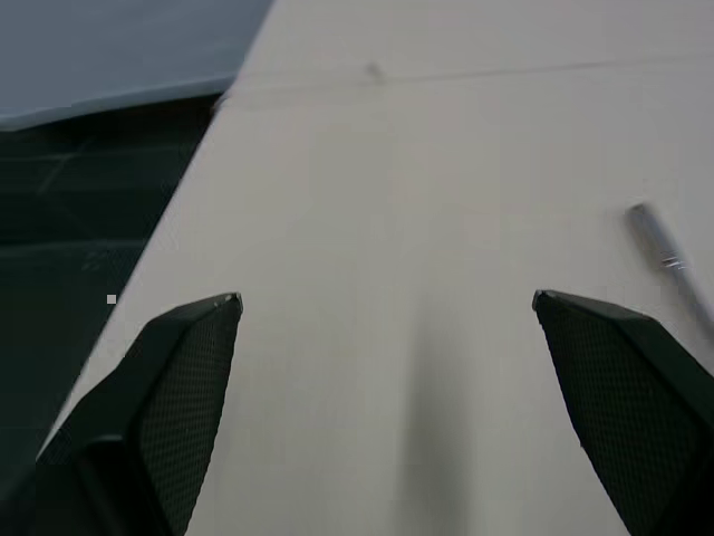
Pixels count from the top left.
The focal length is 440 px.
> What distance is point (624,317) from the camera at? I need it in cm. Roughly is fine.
The camera is 7 cm from point (624,317).
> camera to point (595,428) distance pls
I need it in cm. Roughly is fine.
Maybe 8 cm.
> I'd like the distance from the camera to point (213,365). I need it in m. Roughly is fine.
I'd estimate 0.08 m.
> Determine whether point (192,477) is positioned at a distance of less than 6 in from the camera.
yes
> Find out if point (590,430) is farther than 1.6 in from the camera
yes
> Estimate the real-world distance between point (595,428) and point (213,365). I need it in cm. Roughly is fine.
The distance is about 7 cm.
